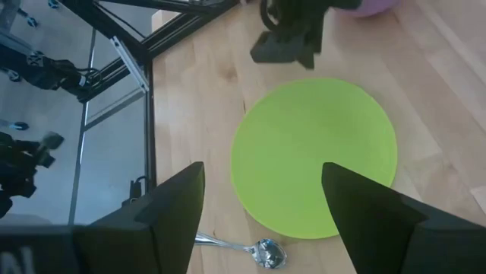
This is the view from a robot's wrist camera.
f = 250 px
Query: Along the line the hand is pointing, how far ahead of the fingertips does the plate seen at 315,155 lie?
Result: approximately 0.249 m
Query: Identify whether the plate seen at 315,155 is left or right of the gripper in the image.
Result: right
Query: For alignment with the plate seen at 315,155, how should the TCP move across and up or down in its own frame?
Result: right: 0.101 m, down: 0.103 m
